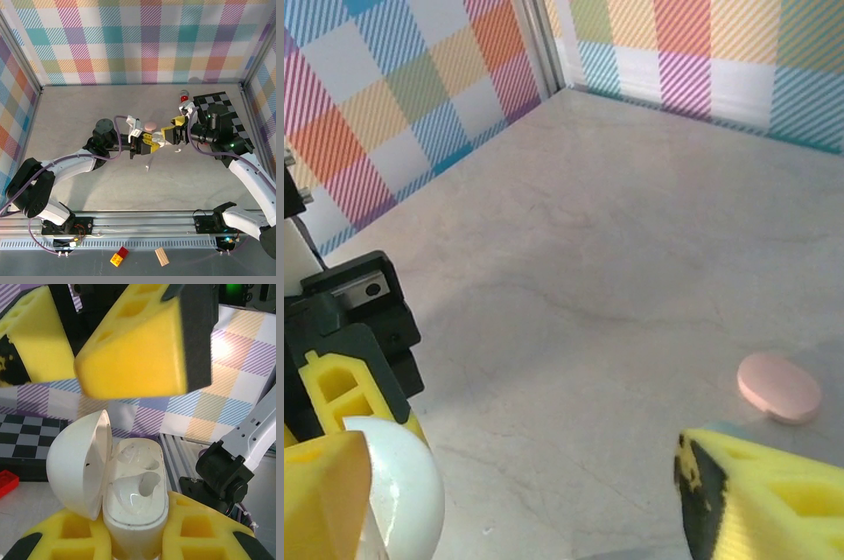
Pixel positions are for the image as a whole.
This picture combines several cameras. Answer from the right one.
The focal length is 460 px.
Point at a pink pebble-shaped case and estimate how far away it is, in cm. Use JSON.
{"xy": [779, 389], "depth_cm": 34.5}
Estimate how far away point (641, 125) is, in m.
0.68
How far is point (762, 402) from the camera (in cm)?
34.7
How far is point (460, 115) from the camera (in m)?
0.82
